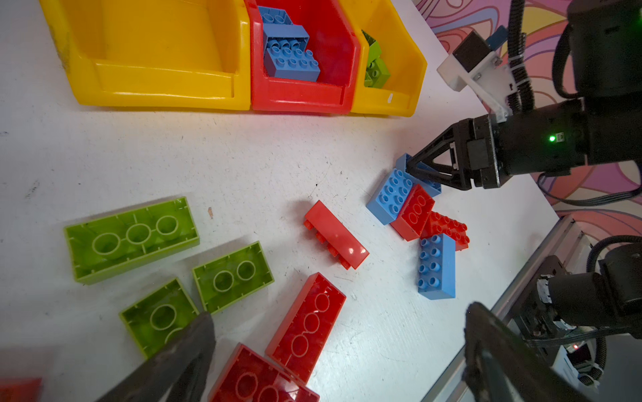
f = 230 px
- To shift a digital zoom from framing the green brick @ <117, 243> to framing the red lego @ <344, 246>, which horizontal direction must the view pan in the image, left or right?
- right
- If this image were mirrored left-to-right, would the green brick @ <117, 243> then be to the right or left of the red lego @ <344, 246>?
- right
